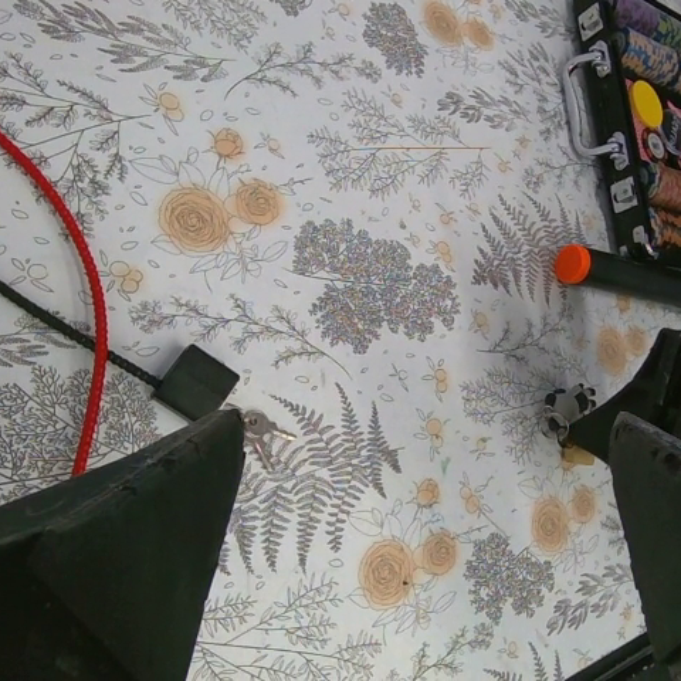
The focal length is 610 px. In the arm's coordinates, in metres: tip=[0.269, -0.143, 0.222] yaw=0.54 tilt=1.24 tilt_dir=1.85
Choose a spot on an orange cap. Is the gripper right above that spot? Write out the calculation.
Orange cap: pixel (571, 266)
Where the gripper would land: (182, 474)
Error right in the image ≈ 0.285 m
Error up in the image ≈ 0.181 m
Image right, in the arm's axes = (cos(yaw), sin(yaw)) = (cos(0.54), sin(0.54)) = (0.858, 0.514)
Image up, in the arm's axes = (-sin(yaw), cos(yaw)) = (-0.514, 0.858)
Move = error right * image right + error up * image up = 0.285 * (0.858, 0.514) + 0.181 * (-0.514, 0.858) = (0.151, 0.302) m
Target = tip + move = (0.269, -0.143) + (0.151, 0.302) = (0.420, 0.159) m
Distance to move = sqrt(0.151^2 + 0.302^2) = 0.338 m
Lined up (within 0.02 m)? 0.338 >= 0.02, so no
